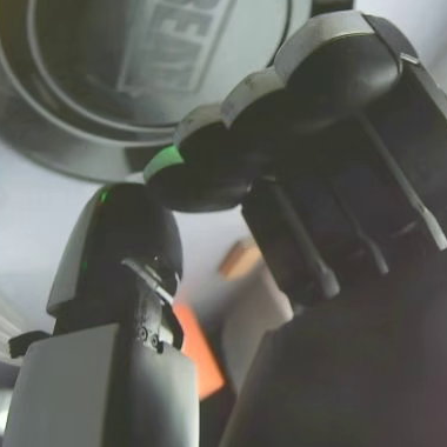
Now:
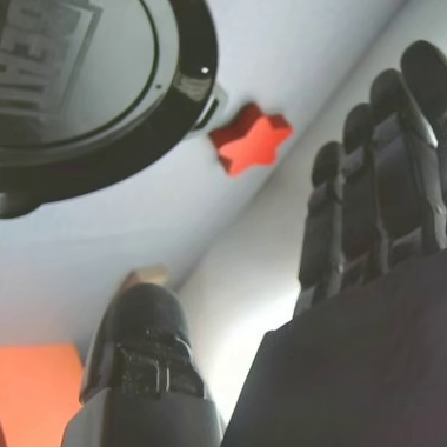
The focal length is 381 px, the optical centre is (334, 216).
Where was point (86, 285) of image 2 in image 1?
[199, 255]
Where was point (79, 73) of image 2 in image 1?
[217, 47]
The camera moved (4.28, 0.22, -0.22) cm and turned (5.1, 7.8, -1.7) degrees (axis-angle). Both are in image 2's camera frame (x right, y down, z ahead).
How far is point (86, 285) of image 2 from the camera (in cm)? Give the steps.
Same point in image 1: (199, 255)
Lens distortion: small
Without the rotation = (199, 255) rotated by (-5.1, -7.8, 1.7) degrees = (133, 288)
Parallax in x = 133 - 86 = 47 px
Pixels from centre = 133 - 334 = -201 px
Depth = (focal length * move right - pixels from centre * move ahead) / parallax = (381 * 4.28 - (-201) * (-0.22)) / 47 = (1630.68 - 44.22) / 47 = 1586.46 / 47 = 33.8 cm
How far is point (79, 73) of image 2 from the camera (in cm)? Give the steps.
Same point in image 1: (217, 47)
Lens distortion: small
Without the rotation = (217, 47) rotated by (-5.1, -7.8, 1.7) degrees = (168, 75)
Parallax in x = 168 - 79 = 89 px
Pixels from centre = 168 - 334 = -166 px
Depth = (focal length * move right - pixels from centre * move ahead) / parallax = (381 * 4.28 - (-166) * (-0.22)) / 89 = (1630.68 - 36.52) / 89 = 1594.16 / 89 = 17.9 cm
